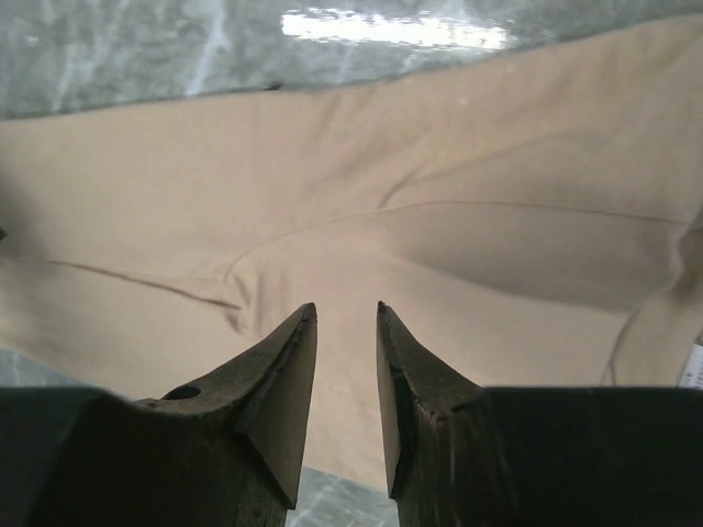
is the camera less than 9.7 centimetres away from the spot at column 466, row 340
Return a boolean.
false
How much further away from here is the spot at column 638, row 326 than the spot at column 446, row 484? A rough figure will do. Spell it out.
thirteen centimetres
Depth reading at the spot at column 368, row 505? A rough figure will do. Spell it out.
twenty-nine centimetres
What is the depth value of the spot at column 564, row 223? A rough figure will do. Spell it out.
seventeen centimetres
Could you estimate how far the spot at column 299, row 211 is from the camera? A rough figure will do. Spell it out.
twenty-two centimetres
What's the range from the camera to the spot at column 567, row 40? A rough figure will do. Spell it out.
fifteen centimetres
